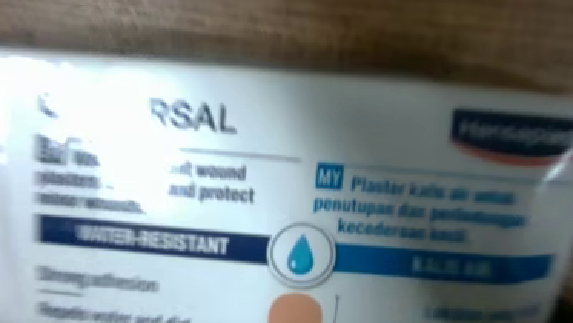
how much further back is the spot at <166, 23> compared to the spot at <520, 289>
Measure in centimetres.
Answer:
3.0
From this vantage point, how far off is the spot at <152, 320>, in centimetres?
Answer:
6.2
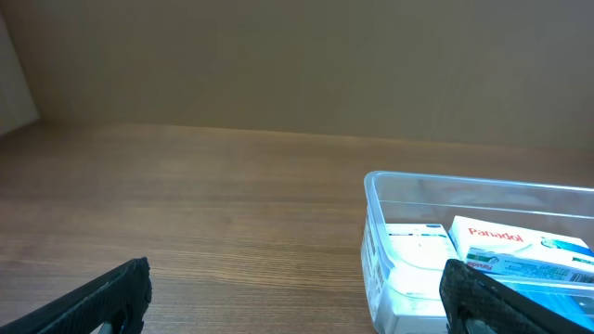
how much further back is the spot at <419, 60> compared to the spot at <430, 258>
Measure in centimetres.
Answer:
26.0
From this vantage point, how far off is the spot at <436, 185>, in centimetres?
Answer:
30.2
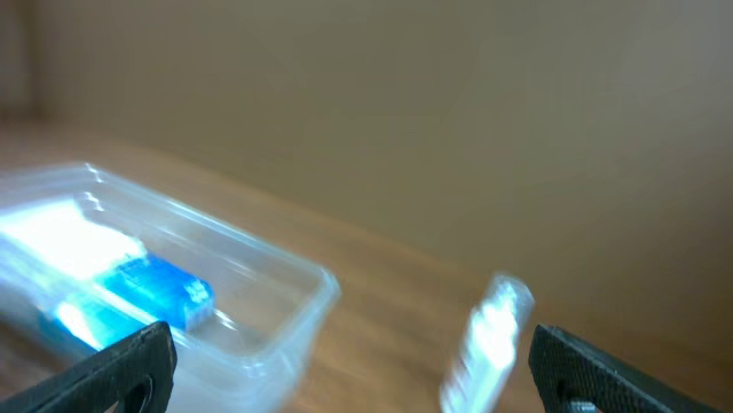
how much further back is the spot at <363, 228> compared to the spot at <558, 43>
Measure in centimetres.
Answer:
18.1
From this vantage point, how far off is the spot at <434, 62>, in centimetres?
Answer:
54.1
